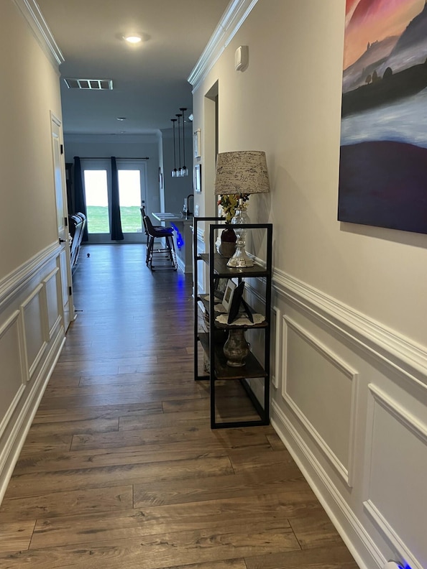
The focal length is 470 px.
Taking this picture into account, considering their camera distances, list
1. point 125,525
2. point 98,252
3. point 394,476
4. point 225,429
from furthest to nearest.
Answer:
point 98,252 → point 225,429 → point 125,525 → point 394,476

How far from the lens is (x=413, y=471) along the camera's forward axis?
4.45ft

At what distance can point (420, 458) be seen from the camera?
1.32 m

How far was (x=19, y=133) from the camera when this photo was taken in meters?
2.79

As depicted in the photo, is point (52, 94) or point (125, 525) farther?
point (52, 94)

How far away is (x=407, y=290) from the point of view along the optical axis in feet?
4.46

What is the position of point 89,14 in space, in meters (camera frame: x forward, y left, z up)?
(3.29, 0.85, 1.86)

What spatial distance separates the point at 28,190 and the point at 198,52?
2.17 m

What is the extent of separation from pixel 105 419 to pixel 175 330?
179 cm

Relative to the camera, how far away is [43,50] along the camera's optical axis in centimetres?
372

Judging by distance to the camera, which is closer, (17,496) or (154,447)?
(17,496)

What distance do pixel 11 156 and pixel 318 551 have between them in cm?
240

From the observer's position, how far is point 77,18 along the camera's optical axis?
3.35 metres

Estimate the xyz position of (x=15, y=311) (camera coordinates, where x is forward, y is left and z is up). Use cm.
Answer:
(254, 106, -14)

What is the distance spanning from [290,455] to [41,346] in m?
1.84

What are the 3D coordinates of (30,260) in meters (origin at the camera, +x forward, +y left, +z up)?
(2.97, 1.14, 0.15)

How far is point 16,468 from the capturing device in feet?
7.56

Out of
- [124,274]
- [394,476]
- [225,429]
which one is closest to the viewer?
[394,476]

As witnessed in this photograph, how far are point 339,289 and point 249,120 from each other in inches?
66.4

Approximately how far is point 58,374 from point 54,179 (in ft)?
5.62

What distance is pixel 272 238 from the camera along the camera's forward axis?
8.73 ft

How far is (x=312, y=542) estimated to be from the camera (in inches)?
71.0

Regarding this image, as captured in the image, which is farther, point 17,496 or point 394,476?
point 17,496
